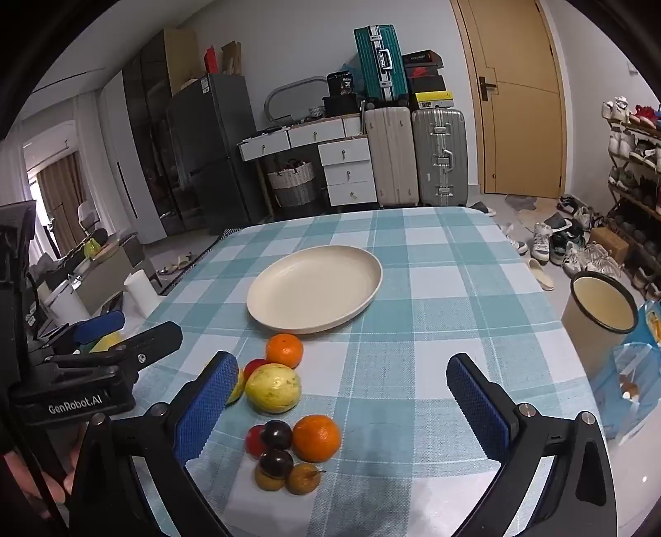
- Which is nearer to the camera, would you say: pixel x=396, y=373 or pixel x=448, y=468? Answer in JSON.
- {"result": "pixel x=448, y=468"}
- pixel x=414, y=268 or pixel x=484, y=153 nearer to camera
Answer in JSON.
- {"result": "pixel x=414, y=268"}
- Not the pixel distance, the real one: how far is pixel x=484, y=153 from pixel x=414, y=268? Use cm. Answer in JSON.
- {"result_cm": 228.0}
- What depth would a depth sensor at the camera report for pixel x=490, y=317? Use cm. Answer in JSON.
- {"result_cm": 27.6}
